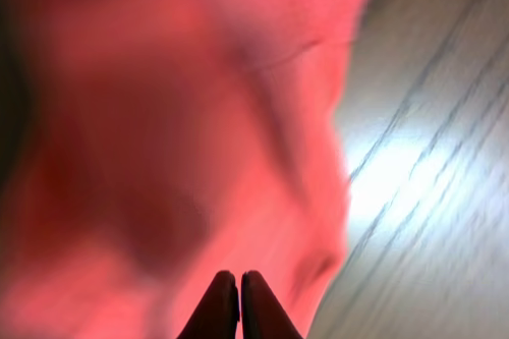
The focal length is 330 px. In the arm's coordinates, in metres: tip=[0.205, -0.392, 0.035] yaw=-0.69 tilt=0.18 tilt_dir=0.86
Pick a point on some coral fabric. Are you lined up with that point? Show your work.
Coral fabric: at (179, 181)
Where the gripper would land: (236, 235)
Offset right in the image ~ -0.021 m
Offset up in the image ~ 0.023 m
Image right, in the arm's axes = (cos(yaw), sin(yaw)) = (cos(-0.69), sin(-0.69)) = (0.771, -0.637)
Image up, in the arm's axes = (-sin(yaw), cos(yaw)) = (0.637, 0.771)
Move = offset right * image right + offset up * image up = -0.021 * (0.771, -0.637) + 0.023 * (0.637, 0.771) = (-0.002, 0.031) m
Target = tip + move = (0.205, -0.392) + (-0.002, 0.031) = (0.203, -0.361) m
Length of the move = sqrt((-0.002)**2 + 0.031**2) = 0.031 m
Lined up (within 0.02 m)? 0.031 >= 0.02, so no
